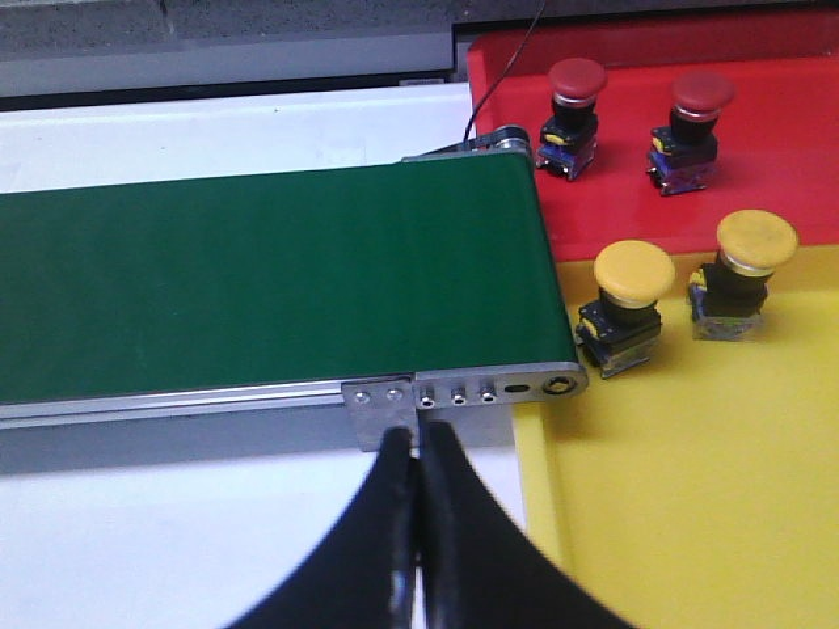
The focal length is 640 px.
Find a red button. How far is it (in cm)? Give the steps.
Pixel: (578, 77)
Opposite edges: (549, 78), (606, 78)
Apparent span = 606 - 549 = 57 px
Actual span ≈ 3.5 cm
Depth = focal length * actual span / apparent span = 640 * 3.5 / 57 = 39.3 cm
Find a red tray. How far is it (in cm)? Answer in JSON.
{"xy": [776, 131], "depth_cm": 48.6}
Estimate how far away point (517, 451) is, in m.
0.314
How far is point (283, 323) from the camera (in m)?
0.318
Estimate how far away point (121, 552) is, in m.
0.325
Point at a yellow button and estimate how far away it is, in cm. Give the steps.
Pixel: (633, 269)
Opposite edges: (609, 245), (660, 296)
Apparent span = sqrt((660 - 609)^2 + (296 - 245)^2) = 72 px
Actual span ≈ 3.6 cm
Depth = focal length * actual span / apparent span = 640 * 3.6 / 72 = 32.0 cm
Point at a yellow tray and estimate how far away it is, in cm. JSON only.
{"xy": [683, 481], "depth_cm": 32.6}
